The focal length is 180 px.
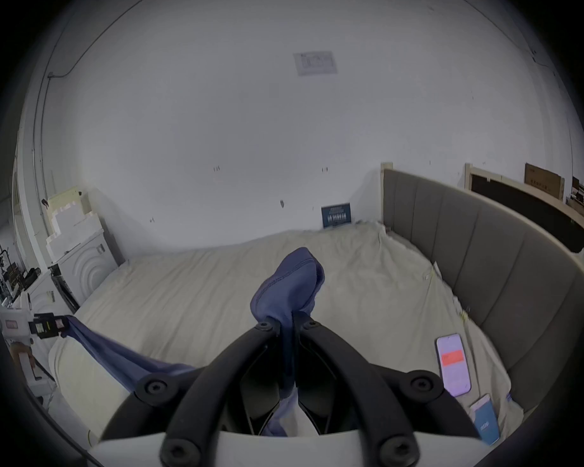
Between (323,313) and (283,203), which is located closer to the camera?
(323,313)

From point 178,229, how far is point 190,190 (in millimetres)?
297

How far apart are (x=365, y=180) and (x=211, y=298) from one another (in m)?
0.993

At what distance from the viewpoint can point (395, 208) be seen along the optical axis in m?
0.773

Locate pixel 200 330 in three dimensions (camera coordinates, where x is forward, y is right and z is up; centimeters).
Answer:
(47.8, -29.3, -31.3)

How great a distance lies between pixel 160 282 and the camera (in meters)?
0.754

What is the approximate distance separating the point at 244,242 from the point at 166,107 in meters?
1.033

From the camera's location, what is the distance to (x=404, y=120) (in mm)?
809

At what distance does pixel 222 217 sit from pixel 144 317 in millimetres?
720

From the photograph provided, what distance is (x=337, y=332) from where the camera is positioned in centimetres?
41.7

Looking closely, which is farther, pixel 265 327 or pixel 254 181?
pixel 254 181

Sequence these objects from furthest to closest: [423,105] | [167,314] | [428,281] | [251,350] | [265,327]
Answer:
[423,105]
[167,314]
[428,281]
[265,327]
[251,350]

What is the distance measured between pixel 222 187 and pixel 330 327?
3.012 ft

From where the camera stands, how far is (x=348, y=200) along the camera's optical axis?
3.361 ft

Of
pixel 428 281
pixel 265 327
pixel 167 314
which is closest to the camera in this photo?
pixel 265 327

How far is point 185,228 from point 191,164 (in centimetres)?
43.5

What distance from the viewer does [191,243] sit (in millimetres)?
1133

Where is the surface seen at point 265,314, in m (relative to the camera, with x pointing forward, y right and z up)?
(0.103, -0.016, -0.050)

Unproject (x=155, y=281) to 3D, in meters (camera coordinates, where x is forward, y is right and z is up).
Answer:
(0.770, -0.735, -0.259)

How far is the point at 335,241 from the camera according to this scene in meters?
0.859

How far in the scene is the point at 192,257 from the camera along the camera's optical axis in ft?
3.206

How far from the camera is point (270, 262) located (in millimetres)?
793

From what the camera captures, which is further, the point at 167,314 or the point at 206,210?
the point at 206,210
